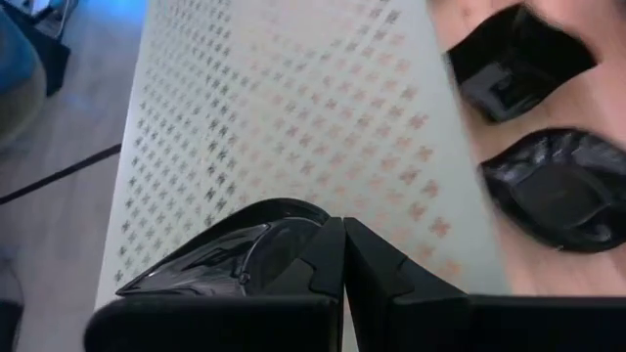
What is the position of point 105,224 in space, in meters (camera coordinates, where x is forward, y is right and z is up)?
(1.929, -1.291, -0.278)

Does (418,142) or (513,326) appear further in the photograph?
(418,142)

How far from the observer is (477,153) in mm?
271

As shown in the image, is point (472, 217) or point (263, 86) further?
point (263, 86)

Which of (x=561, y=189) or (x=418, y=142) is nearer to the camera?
(x=418, y=142)

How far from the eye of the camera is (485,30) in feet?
0.872

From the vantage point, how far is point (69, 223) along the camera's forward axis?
2.117 metres

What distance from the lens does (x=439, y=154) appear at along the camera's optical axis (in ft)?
0.434

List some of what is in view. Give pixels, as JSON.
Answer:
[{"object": "small black plate", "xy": [220, 255]}]

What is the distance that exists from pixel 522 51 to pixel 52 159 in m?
3.212

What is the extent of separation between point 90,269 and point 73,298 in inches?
7.51

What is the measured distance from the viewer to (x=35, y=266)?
2135 mm

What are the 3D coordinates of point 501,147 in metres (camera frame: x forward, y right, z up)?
(0.264, 0.156, 0.027)

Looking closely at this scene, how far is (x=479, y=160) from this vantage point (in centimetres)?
26.8

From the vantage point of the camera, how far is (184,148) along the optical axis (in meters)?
0.210

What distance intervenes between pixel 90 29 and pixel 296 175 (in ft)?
12.607

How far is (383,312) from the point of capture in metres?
0.063

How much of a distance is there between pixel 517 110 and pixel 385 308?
0.234 meters
